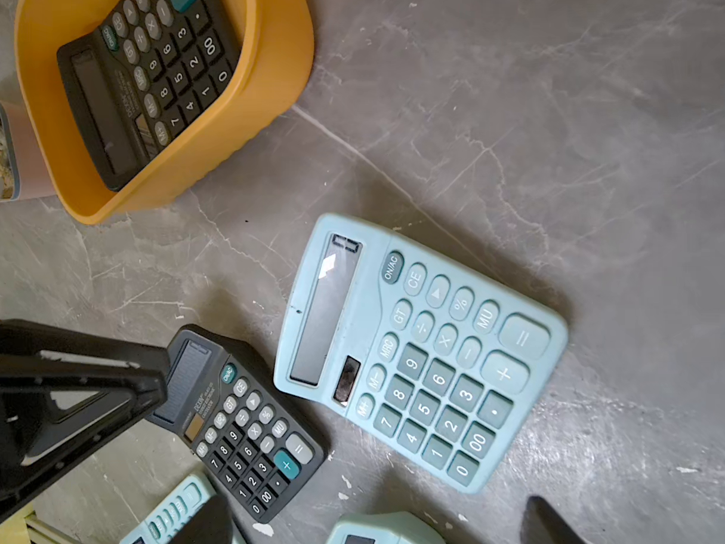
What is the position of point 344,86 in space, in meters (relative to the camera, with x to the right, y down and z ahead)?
(-0.011, -0.109, 0.261)

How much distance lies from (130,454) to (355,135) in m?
0.448

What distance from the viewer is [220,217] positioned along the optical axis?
337mm

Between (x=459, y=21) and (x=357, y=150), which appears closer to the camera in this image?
(x=459, y=21)

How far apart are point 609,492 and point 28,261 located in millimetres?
673

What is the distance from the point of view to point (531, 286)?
21.8cm

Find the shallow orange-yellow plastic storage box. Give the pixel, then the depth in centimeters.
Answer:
(278, 64), 22.9 centimeters

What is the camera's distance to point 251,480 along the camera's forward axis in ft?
1.101

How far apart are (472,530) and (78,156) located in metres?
0.406

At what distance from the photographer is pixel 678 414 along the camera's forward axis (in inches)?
7.48

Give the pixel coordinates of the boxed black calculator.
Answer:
(151, 58)

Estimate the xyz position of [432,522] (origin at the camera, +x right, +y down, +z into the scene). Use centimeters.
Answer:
(4.8, 16.1, 27.0)

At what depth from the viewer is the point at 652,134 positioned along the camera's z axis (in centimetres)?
18.3

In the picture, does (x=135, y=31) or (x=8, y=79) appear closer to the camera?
(x=135, y=31)

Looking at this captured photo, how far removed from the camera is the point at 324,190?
28.0 cm

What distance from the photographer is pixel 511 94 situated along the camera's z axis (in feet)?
0.692

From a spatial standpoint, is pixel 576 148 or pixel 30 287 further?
pixel 30 287

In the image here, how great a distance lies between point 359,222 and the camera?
23.1 cm

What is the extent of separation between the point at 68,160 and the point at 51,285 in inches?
9.89
